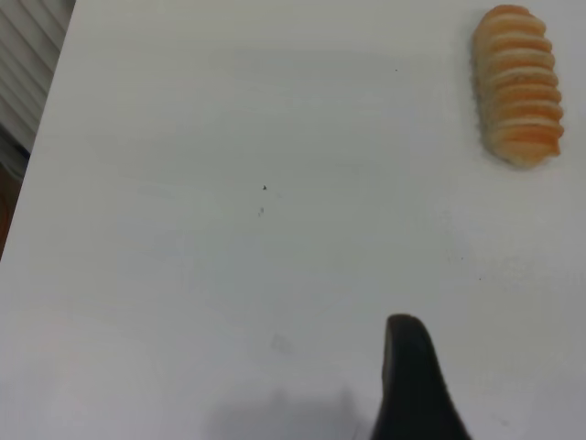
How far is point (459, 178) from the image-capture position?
481 mm

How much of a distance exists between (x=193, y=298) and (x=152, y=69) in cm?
22.6

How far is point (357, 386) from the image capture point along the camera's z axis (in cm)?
43.0

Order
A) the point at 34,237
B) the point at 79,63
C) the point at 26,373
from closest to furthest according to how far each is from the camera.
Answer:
the point at 26,373, the point at 34,237, the point at 79,63

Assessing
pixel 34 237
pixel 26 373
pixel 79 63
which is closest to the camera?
pixel 26 373

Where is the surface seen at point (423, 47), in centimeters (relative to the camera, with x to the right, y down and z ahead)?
(11.6, -16.7, 52.5)

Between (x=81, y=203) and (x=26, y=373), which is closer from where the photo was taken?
(x=26, y=373)

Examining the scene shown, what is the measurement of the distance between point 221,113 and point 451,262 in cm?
24.3

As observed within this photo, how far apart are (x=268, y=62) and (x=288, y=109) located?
0.176 ft

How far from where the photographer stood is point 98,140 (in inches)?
20.16

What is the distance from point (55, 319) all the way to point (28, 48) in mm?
400

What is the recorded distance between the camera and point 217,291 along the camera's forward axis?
1.511ft

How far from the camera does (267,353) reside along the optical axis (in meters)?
0.442

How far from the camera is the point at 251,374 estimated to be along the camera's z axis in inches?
17.24

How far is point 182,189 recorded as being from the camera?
1.614ft

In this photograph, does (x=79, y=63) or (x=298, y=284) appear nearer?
(x=298, y=284)

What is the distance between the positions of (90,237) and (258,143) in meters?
0.166

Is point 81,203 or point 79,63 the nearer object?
point 81,203

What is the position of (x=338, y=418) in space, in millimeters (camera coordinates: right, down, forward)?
(29, 144, 424)

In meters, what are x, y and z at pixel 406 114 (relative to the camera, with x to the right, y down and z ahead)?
(0.097, -0.101, 0.504)

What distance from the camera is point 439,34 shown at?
0.529 meters

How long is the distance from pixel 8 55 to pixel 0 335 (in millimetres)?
385

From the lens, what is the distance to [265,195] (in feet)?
1.594
